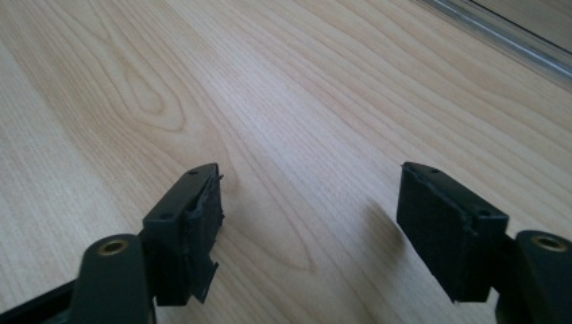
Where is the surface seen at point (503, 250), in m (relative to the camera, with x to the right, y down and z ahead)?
(0.047, 0.019, 0.063)

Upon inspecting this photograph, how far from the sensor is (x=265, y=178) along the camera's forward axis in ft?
0.38

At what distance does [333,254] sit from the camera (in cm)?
10.5

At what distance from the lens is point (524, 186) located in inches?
4.70

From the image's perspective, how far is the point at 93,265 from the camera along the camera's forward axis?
5.6 cm

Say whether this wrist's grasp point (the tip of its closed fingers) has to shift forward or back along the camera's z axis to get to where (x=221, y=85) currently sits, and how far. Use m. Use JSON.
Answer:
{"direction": "forward", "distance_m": 0.024}

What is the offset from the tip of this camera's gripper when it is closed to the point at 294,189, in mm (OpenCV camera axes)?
(-5, 4, 3)

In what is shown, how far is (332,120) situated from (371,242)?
5.4cm

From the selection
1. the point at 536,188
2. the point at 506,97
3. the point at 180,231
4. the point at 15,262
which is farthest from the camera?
the point at 506,97

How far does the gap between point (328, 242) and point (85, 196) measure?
0.299 feet

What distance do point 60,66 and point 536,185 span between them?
21.7 centimetres

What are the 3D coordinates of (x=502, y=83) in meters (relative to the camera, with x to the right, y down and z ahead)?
(0.108, -0.039, 0.144)

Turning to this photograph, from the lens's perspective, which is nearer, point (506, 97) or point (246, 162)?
point (246, 162)

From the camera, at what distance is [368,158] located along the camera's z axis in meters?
0.12

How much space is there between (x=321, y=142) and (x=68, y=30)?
0.14m

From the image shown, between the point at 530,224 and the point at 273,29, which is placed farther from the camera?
the point at 273,29

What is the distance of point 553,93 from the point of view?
142 mm

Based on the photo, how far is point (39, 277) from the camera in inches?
3.71

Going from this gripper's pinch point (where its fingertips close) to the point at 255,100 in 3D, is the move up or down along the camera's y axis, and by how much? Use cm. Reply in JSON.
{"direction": "up", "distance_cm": 3.4}

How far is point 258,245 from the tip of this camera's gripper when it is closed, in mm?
31

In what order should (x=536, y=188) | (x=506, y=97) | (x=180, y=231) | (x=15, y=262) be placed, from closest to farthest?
(x=180, y=231)
(x=15, y=262)
(x=536, y=188)
(x=506, y=97)

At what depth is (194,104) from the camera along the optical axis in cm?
13.1

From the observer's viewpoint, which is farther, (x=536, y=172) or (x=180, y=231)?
(x=536, y=172)

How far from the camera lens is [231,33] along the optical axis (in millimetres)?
152

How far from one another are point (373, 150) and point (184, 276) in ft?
0.29

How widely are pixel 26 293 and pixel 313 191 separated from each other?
100 mm

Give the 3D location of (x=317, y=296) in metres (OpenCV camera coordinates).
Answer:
(0.011, 0.045, 0.098)
